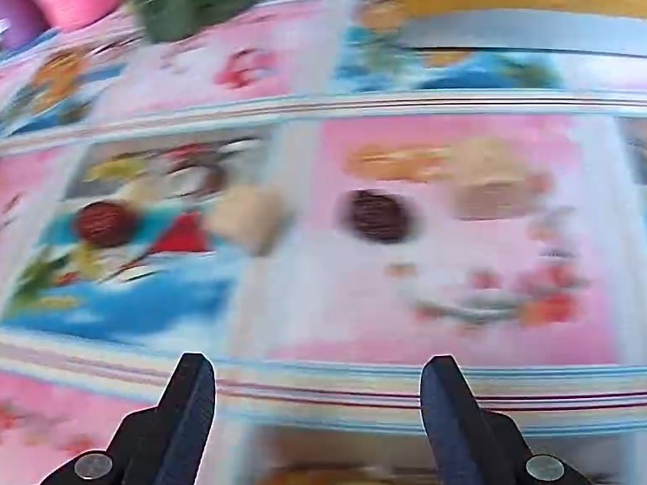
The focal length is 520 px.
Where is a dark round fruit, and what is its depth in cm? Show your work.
Location: (380, 218)
Edges: (345, 209), (411, 224)
Span in pixels = sqrt((411 - 345)^2 + (224 - 209)^2) = 68 px
Physical span ≈ 2.9 cm
Distance from the camera = focal length * physical span / span in pixels = 520 * 2.9 / 68 = 22.2 cm
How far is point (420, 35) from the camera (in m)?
0.273
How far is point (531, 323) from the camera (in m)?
0.166
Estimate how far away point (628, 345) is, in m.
0.151
